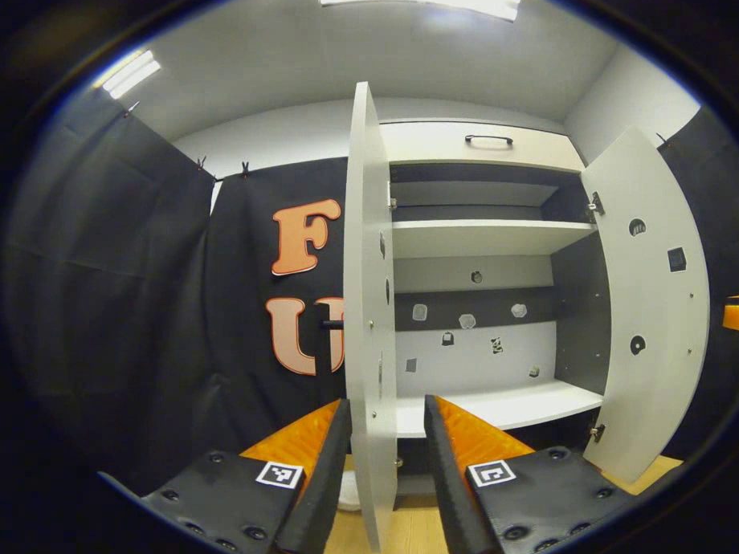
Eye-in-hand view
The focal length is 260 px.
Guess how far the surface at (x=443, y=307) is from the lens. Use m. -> 0.642
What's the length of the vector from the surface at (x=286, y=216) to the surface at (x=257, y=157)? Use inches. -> 26.4
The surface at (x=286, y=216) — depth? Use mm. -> 841
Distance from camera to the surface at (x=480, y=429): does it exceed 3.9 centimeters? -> yes
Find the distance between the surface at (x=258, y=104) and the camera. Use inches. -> 62.3
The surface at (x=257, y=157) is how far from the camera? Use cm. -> 116.2
